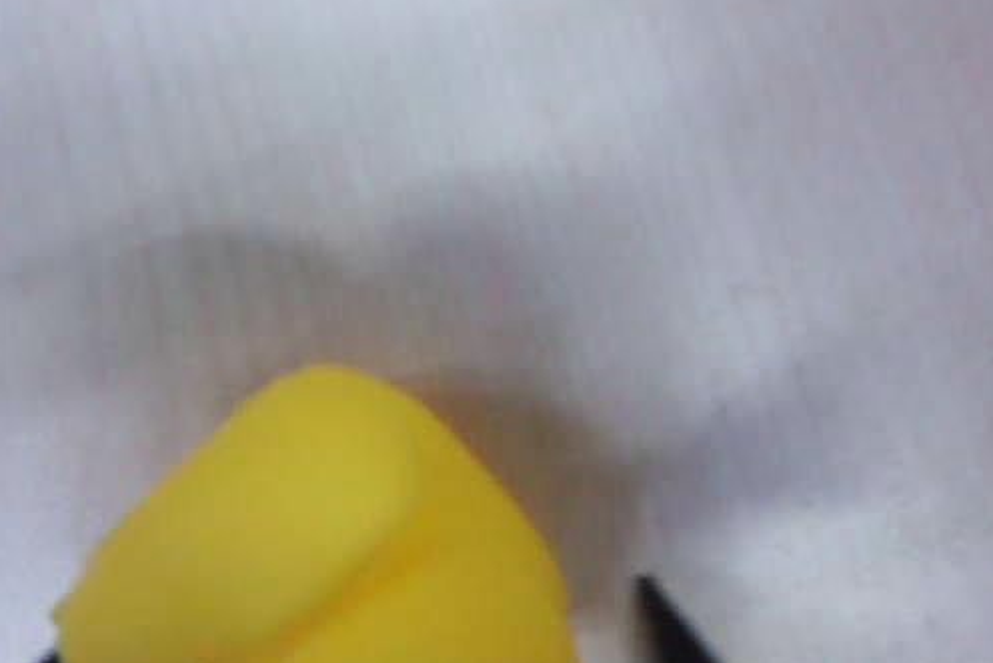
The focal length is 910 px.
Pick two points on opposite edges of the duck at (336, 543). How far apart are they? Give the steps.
Physical size ≈ 4.3 cm
Edge pixels: (101, 543), (543, 543)
Apparent size = 543 - 101 = 442 px
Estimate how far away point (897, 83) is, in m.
0.10
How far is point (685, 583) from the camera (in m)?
0.11
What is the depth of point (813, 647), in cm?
10.9
